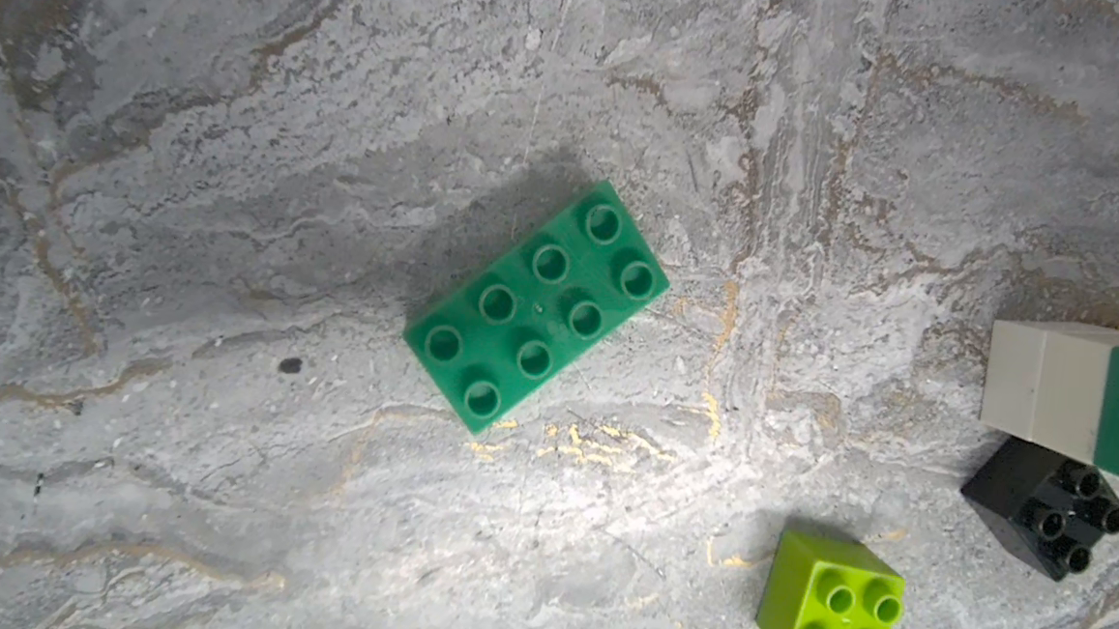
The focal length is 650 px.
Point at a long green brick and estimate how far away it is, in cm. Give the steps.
Location: (583, 273)
Endpoints: (437, 385), (639, 230)
Span in pixels = sqrt((639 - 437)^2 + (385 - 230)^2) = 255 px
Physical span: about 6.2 cm
Depth = focal length * physical span / span in pixels = 650 * 6.2 / 255 = 15.8 cm
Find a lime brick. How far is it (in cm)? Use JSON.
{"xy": [835, 587], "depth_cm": 18.6}
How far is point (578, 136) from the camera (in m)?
0.179
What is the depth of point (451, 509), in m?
0.188
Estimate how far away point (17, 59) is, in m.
0.154
